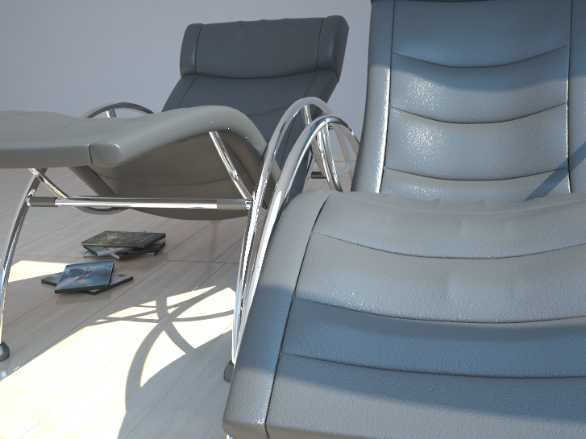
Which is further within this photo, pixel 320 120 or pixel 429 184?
pixel 429 184

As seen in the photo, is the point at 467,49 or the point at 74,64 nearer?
the point at 467,49

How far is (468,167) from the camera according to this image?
82.1 inches

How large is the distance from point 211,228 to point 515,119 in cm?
175

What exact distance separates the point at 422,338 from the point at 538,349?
0.57ft

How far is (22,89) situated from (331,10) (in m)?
2.53

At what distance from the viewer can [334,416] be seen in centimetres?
102

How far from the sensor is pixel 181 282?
2.71 metres

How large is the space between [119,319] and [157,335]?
0.71 feet

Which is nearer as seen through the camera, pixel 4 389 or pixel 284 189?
pixel 284 189

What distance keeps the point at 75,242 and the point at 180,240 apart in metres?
0.50

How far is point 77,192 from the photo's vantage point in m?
4.49

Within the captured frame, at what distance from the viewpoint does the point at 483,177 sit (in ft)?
6.79

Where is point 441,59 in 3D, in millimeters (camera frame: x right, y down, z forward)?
(468, -505, 2251)

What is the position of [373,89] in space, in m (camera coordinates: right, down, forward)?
(0.25, -0.40, 2.22)

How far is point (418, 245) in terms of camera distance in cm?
133

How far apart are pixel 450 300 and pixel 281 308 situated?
283mm

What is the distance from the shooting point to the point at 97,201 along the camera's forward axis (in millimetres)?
2175

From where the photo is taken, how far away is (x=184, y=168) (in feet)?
7.28

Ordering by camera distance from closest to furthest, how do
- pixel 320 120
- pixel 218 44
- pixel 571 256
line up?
pixel 571 256, pixel 320 120, pixel 218 44

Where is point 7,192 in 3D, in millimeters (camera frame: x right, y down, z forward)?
(-1816, -168, 4613)

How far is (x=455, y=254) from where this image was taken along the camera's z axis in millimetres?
1296

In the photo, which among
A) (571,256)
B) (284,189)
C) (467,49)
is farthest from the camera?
(467,49)
